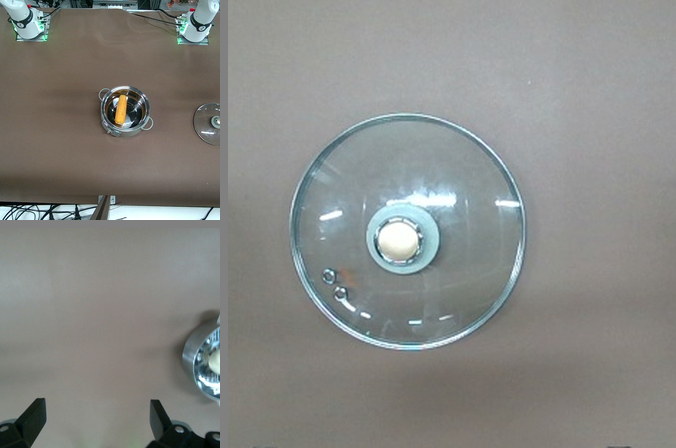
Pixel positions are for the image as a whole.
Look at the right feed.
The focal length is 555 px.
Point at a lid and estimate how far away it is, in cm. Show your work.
Pixel: (447, 288)
Endpoints: (324, 148), (492, 316)
Size in the image = sqrt((492 - 324)^2 + (316 - 148)^2) = 238 px
Real size: about 24.0 cm
Distance from the camera = focal length * real size / size in the image = 555 * 24.0 / 238 = 56.0 cm
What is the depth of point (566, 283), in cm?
57.0
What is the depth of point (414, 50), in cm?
54.4
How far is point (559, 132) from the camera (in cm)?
55.2
